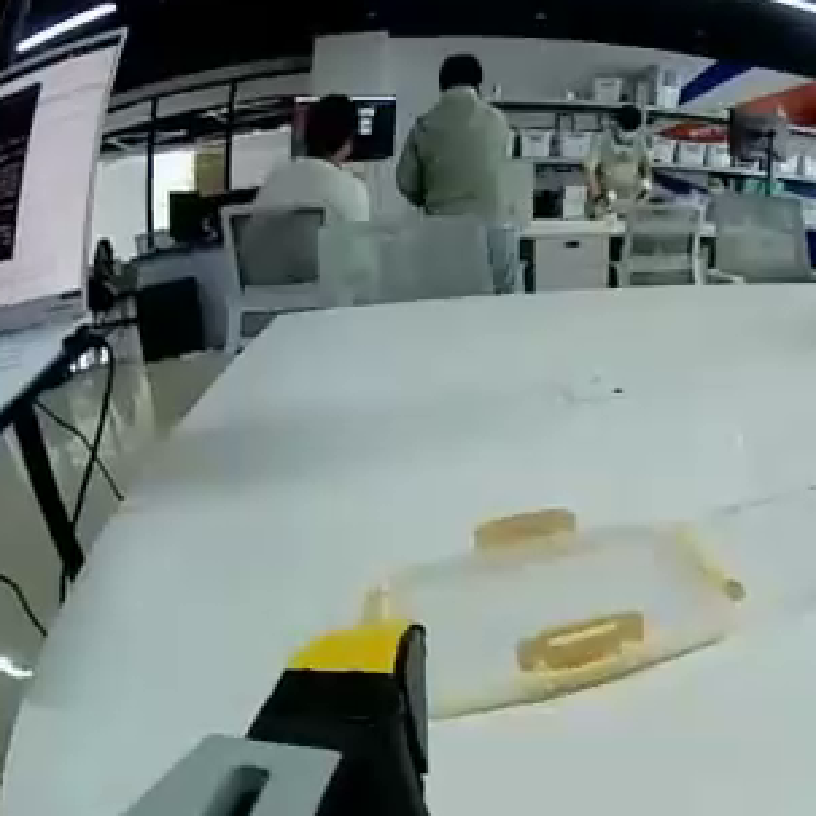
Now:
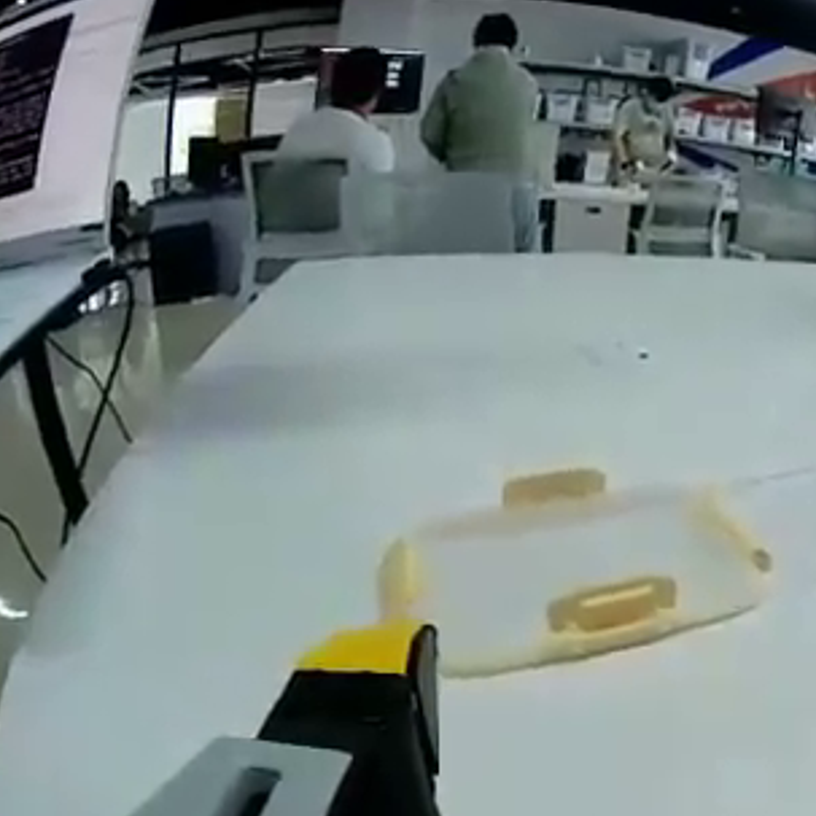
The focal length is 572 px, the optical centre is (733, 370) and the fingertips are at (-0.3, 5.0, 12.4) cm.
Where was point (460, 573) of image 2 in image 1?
[435, 616]
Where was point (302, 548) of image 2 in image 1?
[286, 595]
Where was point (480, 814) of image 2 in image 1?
out of view
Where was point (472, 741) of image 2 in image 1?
[453, 781]
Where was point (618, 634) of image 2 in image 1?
[587, 670]
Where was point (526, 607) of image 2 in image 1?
[497, 647]
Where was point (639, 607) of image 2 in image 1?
[605, 643]
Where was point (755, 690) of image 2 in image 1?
[726, 720]
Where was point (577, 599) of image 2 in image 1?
[545, 638]
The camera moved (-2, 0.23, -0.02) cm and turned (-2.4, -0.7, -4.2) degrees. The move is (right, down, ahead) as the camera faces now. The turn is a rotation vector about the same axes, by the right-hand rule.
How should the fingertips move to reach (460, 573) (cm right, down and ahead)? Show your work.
Same point in image 1: (435, 616)
Lens distortion: too large to triangulate
Estimated depth ~ 26.0 cm
Right of the camera ~ -14.2 cm
Down from the camera ~ 10.5 cm
Offset = (right, down, depth) - fingertips = (-14.2, 10.5, 26.0) - (-0.3, 5.0, 12.4) = (-13.9, 5.5, 13.6) cm
Is that point where the fingertips would close? no
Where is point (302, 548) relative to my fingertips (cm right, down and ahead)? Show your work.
Same point in image 1: (286, 595)
Lens distortion: too large to triangulate
Estimated depth ~ 24.1 cm
Right of the camera ~ -24.1 cm
Down from the camera ~ 9.9 cm
Offset = (right, down, depth) - fingertips = (-24.1, 9.9, 24.1) - (-0.3, 5.0, 12.4) = (-23.8, 4.9, 11.7) cm
Is that point where the fingertips would close? no
